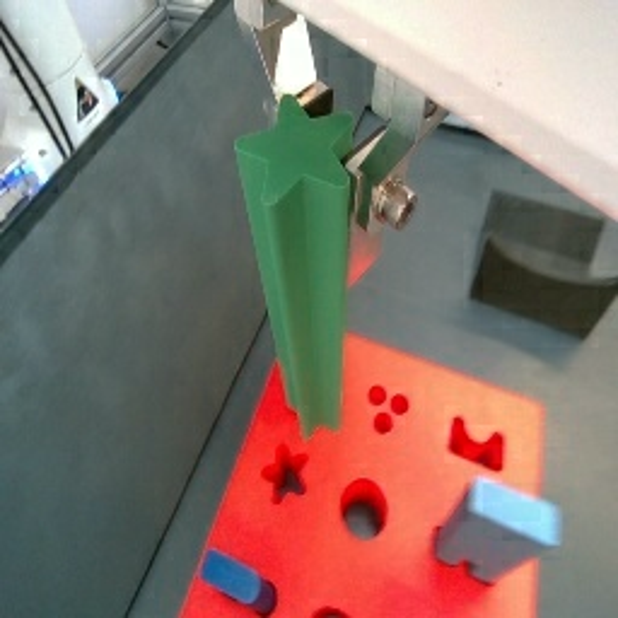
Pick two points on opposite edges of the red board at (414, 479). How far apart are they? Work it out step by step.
True size ~ 24.0 cm
Edge pixels: (235, 473), (539, 484)
Size in the image = sqrt((539 - 235)**2 + (484 - 473)**2) = 304 px
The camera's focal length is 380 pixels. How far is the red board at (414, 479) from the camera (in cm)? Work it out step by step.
Depth = focal length * true size / size in the image = 380 * 24.0 / 304 = 30.0 cm
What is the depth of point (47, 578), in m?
0.29
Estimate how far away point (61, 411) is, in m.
0.30
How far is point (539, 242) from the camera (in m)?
0.44
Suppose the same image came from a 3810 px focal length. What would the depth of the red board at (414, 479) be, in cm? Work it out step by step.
Depth = focal length * true size / size in the image = 3810 * 24.0 / 304 = 300.8 cm
